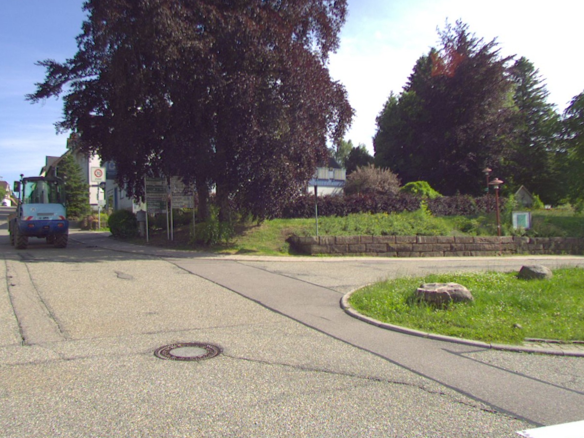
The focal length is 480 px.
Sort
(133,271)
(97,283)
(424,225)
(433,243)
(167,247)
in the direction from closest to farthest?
1. (97,283)
2. (133,271)
3. (167,247)
4. (433,243)
5. (424,225)

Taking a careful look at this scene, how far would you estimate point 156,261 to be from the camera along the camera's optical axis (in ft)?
44.5

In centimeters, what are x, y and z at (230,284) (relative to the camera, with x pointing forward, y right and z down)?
(984, -126, 131)

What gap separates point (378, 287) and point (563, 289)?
3282 mm

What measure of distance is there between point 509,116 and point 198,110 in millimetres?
54665

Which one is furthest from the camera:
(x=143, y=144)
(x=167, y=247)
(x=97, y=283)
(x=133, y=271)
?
(x=143, y=144)

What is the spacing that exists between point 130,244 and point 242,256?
4932mm

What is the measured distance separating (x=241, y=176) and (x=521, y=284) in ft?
35.8

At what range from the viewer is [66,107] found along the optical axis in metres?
19.8

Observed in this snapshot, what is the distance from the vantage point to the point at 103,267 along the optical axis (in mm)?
11886

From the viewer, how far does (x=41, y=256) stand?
13915 millimetres

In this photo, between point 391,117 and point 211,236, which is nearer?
point 211,236

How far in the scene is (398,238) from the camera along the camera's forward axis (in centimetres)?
2054

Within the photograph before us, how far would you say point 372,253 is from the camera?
64.9 ft

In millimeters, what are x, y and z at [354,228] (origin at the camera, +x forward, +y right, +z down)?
(20359, 2532, 384)

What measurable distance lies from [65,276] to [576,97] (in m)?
74.4

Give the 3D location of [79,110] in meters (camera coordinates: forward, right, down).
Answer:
(19.64, -8.96, -4.43)

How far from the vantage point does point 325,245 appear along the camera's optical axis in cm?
1888

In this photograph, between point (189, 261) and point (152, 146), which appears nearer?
point (189, 261)

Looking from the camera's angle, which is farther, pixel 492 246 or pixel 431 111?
pixel 431 111

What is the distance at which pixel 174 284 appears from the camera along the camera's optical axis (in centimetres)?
958

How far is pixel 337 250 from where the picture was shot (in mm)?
19081

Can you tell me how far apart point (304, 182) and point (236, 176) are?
285 cm
